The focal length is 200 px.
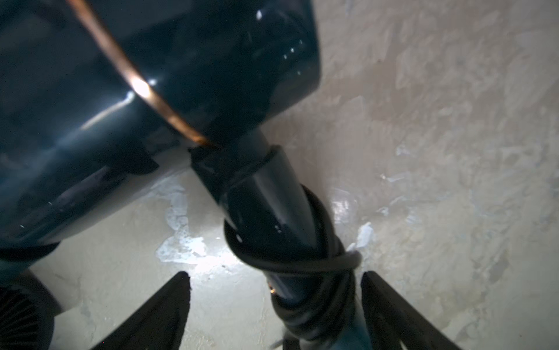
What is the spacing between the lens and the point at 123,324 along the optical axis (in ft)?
0.213

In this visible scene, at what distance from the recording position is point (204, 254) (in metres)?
0.127

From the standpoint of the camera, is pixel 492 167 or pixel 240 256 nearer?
pixel 240 256

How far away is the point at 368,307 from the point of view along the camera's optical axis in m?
0.091

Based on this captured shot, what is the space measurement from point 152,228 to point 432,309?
20.6 centimetres

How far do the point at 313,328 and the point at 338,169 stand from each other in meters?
0.076

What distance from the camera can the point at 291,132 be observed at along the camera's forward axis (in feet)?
0.369

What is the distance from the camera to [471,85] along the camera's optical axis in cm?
11.1

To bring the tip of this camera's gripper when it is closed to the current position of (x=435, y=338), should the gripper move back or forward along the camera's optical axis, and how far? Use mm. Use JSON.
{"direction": "back", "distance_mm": 36}

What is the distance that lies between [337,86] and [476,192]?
11.1cm

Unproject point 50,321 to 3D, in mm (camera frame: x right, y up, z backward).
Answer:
(-141, -87, -122)

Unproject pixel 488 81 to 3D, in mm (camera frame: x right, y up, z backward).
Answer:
(120, 48, -111)

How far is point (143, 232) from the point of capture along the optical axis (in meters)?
0.123

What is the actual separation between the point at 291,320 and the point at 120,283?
0.398 ft

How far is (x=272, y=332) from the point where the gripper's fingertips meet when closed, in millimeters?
79

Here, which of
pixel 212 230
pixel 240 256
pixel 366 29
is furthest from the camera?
pixel 212 230

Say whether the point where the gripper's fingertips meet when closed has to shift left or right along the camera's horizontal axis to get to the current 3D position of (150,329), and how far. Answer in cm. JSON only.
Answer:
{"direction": "left", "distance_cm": 4.3}

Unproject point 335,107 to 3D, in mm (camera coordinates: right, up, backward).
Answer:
(34, 35, -111)

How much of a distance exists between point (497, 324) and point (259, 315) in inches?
7.29

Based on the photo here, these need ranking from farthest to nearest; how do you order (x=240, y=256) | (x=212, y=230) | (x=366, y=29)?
1. (x=212, y=230)
2. (x=366, y=29)
3. (x=240, y=256)

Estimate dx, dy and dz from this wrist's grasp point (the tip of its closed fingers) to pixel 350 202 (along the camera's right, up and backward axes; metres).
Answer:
(0.046, 0.034, -0.028)

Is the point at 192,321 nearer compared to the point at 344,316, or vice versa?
the point at 344,316

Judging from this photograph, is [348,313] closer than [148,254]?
Yes

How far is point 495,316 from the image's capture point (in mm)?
151

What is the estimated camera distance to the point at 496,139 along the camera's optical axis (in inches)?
4.65

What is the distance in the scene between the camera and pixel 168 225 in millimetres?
123

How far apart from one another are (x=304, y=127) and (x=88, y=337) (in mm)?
201
